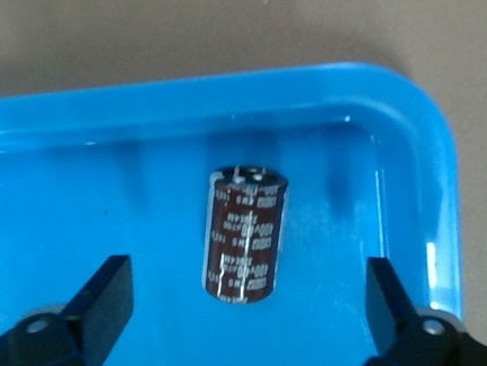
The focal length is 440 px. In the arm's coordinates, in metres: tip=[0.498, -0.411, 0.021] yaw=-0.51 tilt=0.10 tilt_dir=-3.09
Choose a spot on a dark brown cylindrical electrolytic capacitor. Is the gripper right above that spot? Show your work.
Dark brown cylindrical electrolytic capacitor: pixel (246, 233)
Spot straight below the gripper: (248, 285)
Error right in the picture ≈ 0.000 m
Error up in the picture ≈ 0.022 m
Picture right, in the arm's axes = (cos(yaw), sin(yaw)) = (cos(-0.51), sin(-0.51)) = (0.873, -0.488)
Picture up, in the arm's axes = (-sin(yaw), cos(yaw)) = (0.488, 0.873)
Move = error right · picture right + error up · picture up = 0.000 · (0.873, -0.488) + 0.022 · (0.488, 0.873) = (0.011, 0.019) m
Goal = tip + move = (0.498, -0.411) + (0.011, 0.019) = (0.509, -0.392) m
Distance to move = √(0.011² + 0.019²) = 0.022 m
Lined up (within 0.02 m)? 0.022 ≥ 0.02, so no
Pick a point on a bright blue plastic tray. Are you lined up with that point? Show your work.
Bright blue plastic tray: pixel (423, 139)
Spot straight below the gripper: (248, 285)
Error right in the picture ≈ 0.061 m
Error up in the picture ≈ 0.057 m
Picture right, in the arm's axes = (cos(yaw), sin(yaw)) = (cos(-0.51), sin(-0.51)) = (0.873, -0.488)
Picture up, in the arm's axes = (-sin(yaw), cos(yaw)) = (0.488, 0.873)
Move = error right · picture right + error up · picture up = 0.061 · (0.873, -0.488) + 0.057 · (0.488, 0.873) = (0.081, 0.020) m
Goal = tip + move = (0.498, -0.411) + (0.081, 0.020) = (0.579, -0.391) m
Distance to move = √(0.081² + 0.020²) = 0.083 m
Lined up (within 0.02 m)? 0.083 ≥ 0.02, so no
